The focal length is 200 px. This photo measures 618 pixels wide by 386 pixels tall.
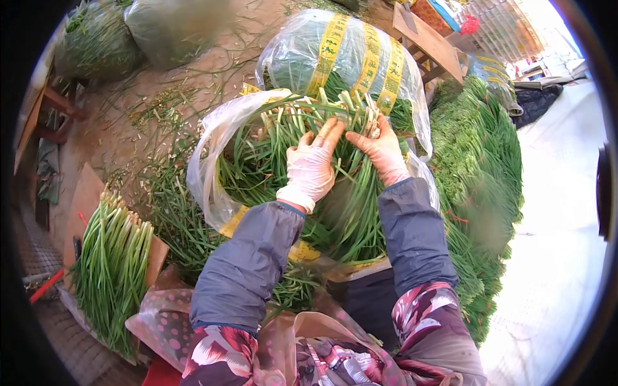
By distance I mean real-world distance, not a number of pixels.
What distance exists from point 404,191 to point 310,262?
0.868 feet

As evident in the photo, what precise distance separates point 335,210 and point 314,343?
25.0cm

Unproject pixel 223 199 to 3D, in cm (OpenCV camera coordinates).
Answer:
(-18.8, 1.7, 39.2)

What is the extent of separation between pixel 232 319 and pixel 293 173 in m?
0.232

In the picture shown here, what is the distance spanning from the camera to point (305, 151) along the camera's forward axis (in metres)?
0.319

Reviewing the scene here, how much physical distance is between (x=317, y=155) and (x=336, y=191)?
86 millimetres

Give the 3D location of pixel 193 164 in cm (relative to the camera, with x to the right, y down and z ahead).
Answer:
(-25.0, -6.0, 36.4)

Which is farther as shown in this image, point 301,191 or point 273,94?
point 273,94

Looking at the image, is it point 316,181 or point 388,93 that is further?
point 388,93

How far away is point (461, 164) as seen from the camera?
537mm

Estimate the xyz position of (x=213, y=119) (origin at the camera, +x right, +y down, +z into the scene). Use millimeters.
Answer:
(-202, -150, 351)

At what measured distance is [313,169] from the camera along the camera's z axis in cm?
30.5

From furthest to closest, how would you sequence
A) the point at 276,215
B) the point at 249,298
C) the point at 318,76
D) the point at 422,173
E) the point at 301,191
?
the point at 318,76
the point at 422,173
the point at 301,191
the point at 276,215
the point at 249,298

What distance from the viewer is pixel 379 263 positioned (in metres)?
0.445

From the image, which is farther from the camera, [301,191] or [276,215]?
[301,191]

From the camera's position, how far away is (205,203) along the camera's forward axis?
0.396 metres

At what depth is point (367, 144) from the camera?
0.304 m

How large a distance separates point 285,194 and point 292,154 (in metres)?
0.077

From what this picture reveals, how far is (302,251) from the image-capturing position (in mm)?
421

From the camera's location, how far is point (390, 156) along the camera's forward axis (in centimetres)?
29.6

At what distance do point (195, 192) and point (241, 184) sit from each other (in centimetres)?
11.4

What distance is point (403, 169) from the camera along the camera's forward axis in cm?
29.5

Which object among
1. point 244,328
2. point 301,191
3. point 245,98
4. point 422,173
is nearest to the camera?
point 244,328
